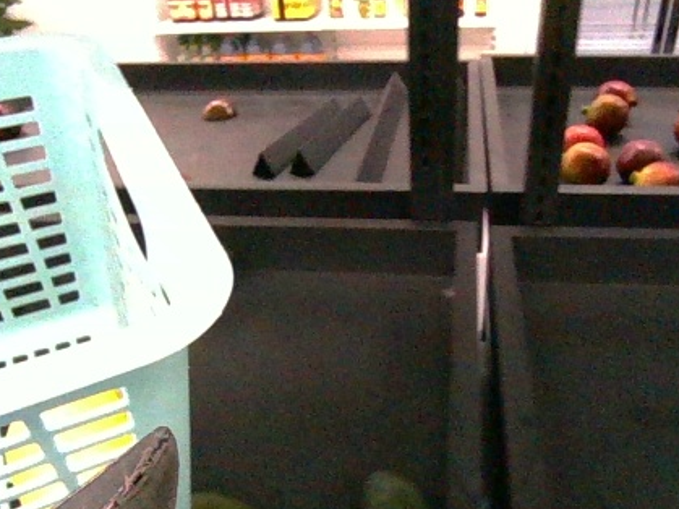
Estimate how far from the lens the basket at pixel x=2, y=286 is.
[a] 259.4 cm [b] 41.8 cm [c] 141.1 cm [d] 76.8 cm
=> b
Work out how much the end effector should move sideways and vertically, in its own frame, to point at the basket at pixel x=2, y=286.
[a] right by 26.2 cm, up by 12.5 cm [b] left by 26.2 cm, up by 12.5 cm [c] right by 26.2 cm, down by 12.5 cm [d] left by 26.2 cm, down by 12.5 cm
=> d
